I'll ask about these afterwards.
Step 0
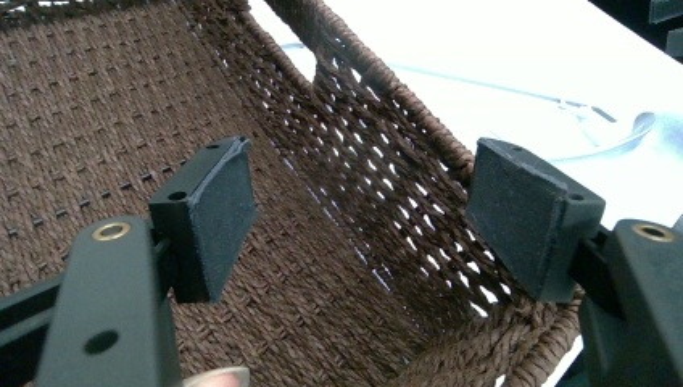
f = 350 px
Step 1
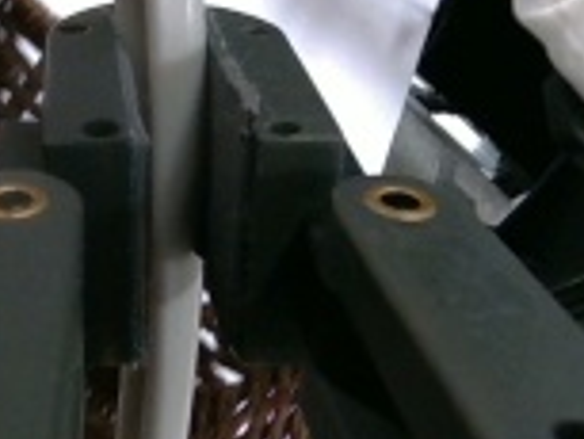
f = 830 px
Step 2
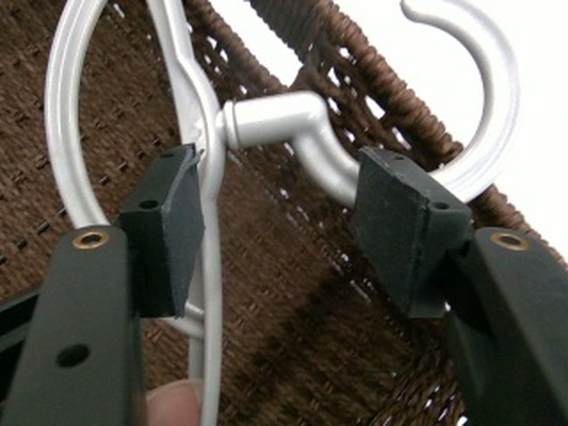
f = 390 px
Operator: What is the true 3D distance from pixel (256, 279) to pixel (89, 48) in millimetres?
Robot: 155
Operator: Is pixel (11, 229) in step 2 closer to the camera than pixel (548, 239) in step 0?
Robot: no
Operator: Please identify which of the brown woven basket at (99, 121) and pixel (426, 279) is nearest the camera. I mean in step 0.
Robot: pixel (426, 279)
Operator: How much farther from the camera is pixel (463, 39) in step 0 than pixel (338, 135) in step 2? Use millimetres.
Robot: 245
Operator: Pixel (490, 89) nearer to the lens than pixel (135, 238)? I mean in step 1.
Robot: no
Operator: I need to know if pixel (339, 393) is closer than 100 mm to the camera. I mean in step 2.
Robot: no
